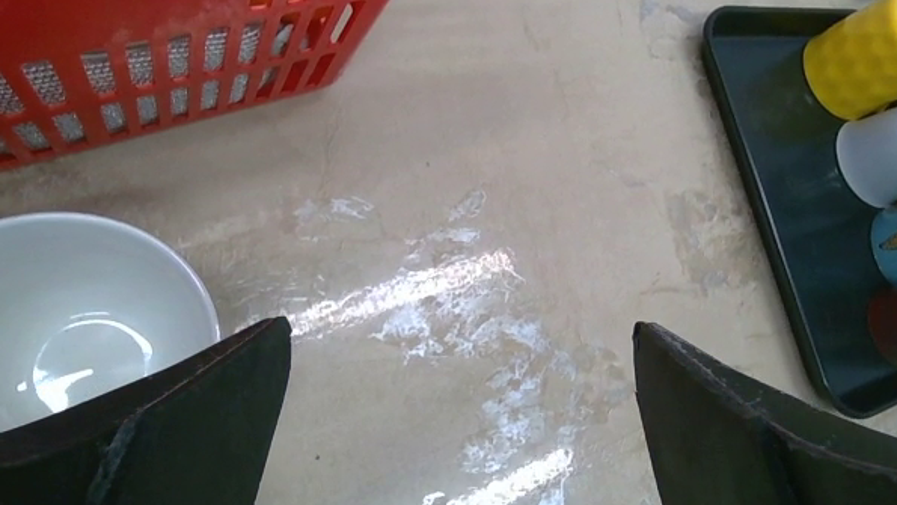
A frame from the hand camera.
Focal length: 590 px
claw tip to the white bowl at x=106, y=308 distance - 21.5 centimeters
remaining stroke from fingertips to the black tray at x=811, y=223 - 25.6 centimeters
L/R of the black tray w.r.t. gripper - right
